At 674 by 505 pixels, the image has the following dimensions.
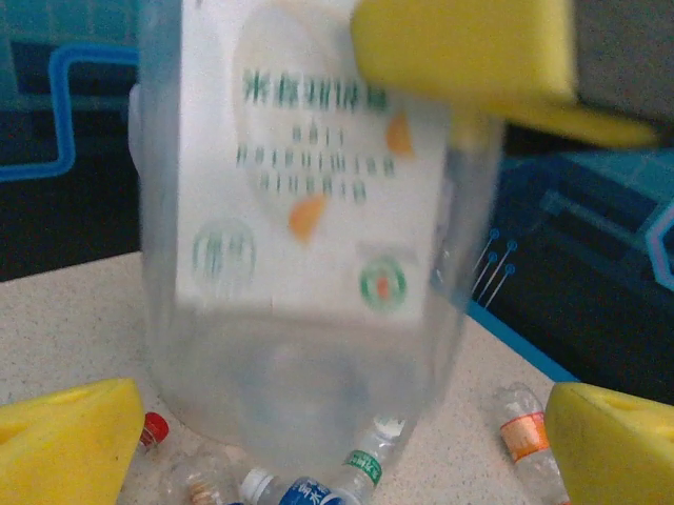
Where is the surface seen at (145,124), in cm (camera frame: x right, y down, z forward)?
(-13.7, -9.1, 29.1)

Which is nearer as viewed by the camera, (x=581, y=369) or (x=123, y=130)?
(x=123, y=130)

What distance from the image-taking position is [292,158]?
0.093 m

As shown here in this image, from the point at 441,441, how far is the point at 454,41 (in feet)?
1.698

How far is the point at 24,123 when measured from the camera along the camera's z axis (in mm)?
445

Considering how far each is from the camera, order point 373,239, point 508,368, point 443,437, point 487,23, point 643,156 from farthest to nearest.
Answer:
point 508,368
point 643,156
point 443,437
point 373,239
point 487,23

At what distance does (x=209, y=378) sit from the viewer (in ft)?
1.226

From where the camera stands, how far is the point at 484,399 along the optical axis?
57.6 centimetres

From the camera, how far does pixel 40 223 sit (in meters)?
0.512

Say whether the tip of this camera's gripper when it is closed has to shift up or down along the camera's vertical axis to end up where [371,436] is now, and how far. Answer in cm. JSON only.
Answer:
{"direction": "down", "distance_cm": 15.6}

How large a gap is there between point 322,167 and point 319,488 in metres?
0.352

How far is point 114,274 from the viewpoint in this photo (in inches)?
22.88

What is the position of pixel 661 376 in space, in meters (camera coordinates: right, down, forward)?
(0.474, 0.181, 0.592)

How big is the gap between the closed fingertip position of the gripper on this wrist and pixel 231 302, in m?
0.035

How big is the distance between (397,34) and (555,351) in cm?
74.5

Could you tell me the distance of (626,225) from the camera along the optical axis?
1.908ft

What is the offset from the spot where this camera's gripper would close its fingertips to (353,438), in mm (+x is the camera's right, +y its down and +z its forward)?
(18, 182, 380)

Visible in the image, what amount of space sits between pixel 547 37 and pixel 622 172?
0.628m

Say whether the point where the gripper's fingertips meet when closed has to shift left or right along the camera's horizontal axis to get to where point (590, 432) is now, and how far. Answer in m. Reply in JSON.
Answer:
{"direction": "right", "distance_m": 0.047}

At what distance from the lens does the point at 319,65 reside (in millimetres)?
89

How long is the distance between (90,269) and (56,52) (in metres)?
0.284

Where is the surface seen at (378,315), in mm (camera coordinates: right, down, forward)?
(10, 16, 101)

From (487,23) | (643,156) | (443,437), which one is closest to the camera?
(487,23)

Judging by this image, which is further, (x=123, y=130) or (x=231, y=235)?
(x=123, y=130)

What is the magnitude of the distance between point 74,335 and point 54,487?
0.497 m

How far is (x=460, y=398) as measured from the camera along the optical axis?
566mm
